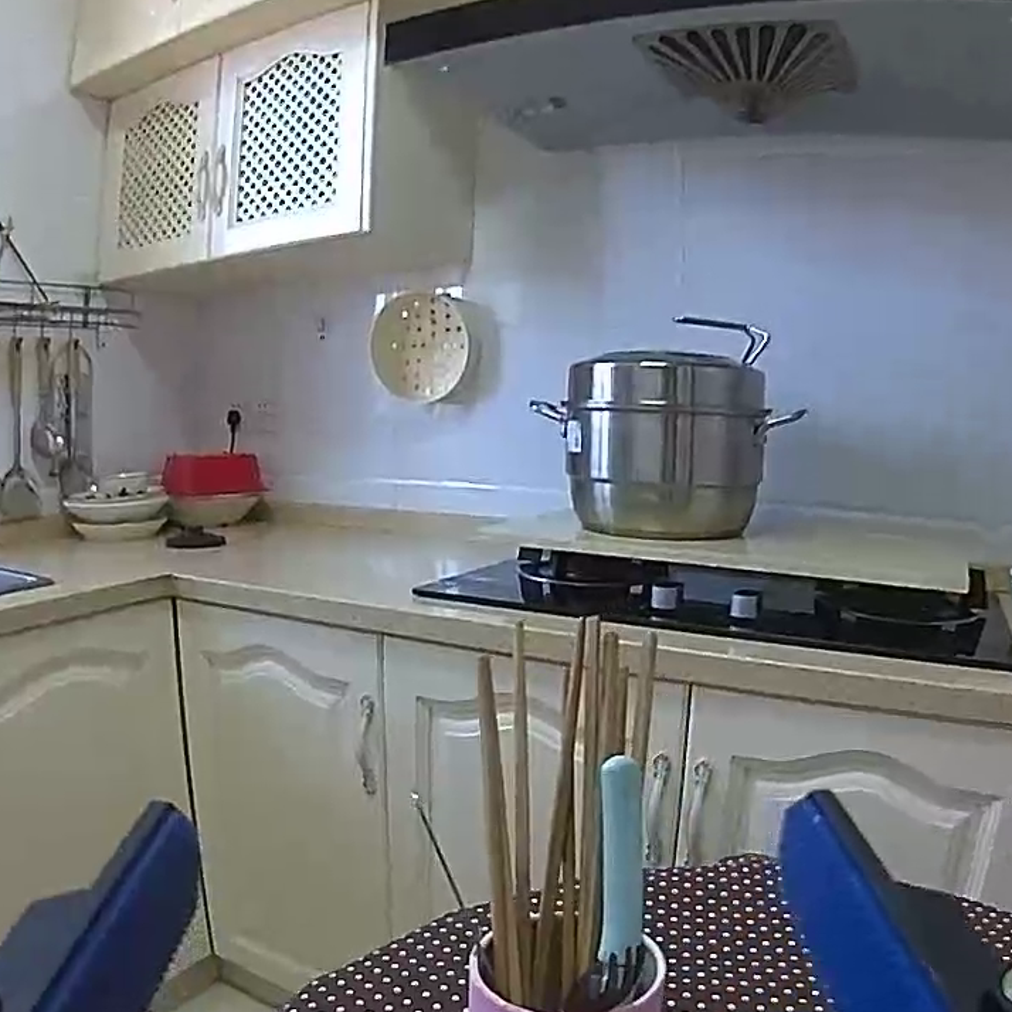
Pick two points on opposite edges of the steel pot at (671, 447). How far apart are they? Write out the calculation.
Physical span ≈ 28.9 cm
Edge pixels: (568, 489), (765, 403)
Span in pixels = √((765 - 568)² + (489 - 403)²) = 215 px
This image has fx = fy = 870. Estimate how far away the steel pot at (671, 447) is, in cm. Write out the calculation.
Distance = focal length · physical span / span in pixels = 870 · 28.9 / 215 = 116.9 cm
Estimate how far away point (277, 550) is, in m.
1.49
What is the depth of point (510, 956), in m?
0.35
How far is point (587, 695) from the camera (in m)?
0.40
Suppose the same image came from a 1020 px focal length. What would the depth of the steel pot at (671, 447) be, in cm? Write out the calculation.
Distance = focal length · physical span / span in pixels = 1020 · 28.9 / 215 = 137.1 cm
